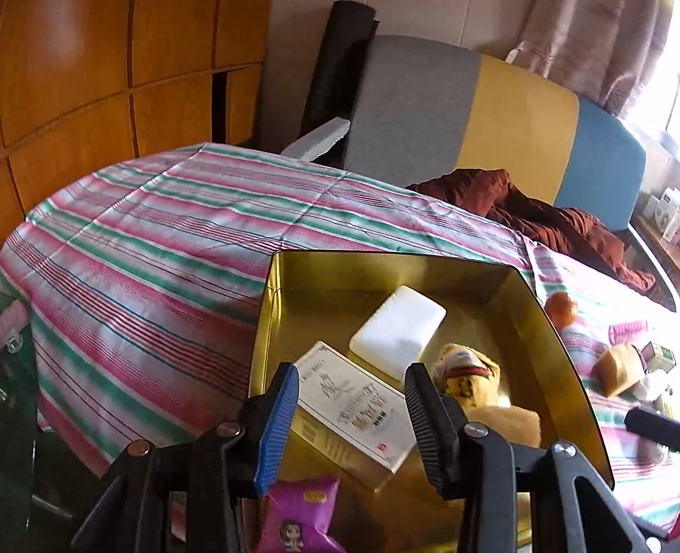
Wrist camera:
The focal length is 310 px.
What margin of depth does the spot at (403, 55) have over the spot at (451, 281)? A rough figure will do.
49 centimeters

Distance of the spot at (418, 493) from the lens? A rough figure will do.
18 centimeters

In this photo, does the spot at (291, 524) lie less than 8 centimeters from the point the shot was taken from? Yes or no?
no

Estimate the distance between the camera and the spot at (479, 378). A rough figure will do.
20 centimeters

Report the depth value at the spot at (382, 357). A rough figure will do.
26 centimeters

